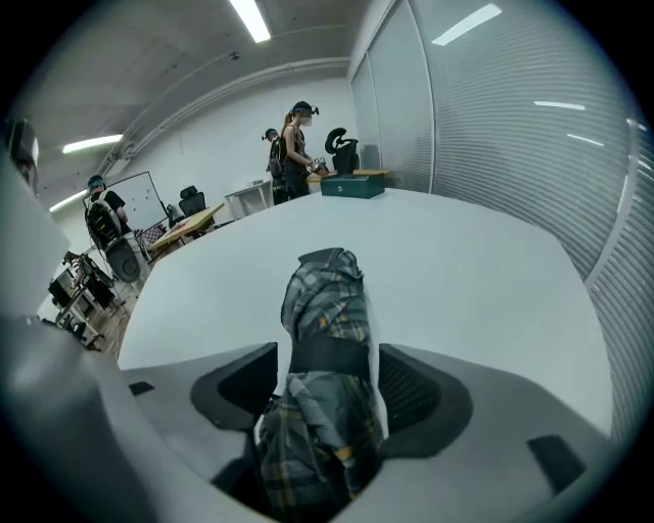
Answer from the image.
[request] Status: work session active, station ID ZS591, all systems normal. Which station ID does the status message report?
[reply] The station ID reported is ZS591.
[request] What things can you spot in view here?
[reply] I can see a white table, plaid fabric with a dark band, a dark green box, people with headgear, chairs, a whiteboard and ceiling lights.
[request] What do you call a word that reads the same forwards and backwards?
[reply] A palindrome
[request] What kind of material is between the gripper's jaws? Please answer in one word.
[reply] Fabric
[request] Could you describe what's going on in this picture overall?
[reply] A gripper is over a large white table in a bright indoor workspace, with a bundle of plaid fabric between its dark jaws. In the background, a few people wearing headgear stand near other tables, with a whiteboard and chairs around them. A ribbed, translucent-looking wall runs along the right side.
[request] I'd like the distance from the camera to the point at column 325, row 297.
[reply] 10.5 centimeters.
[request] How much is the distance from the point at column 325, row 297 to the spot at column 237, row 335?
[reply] 12.9 centimeters.
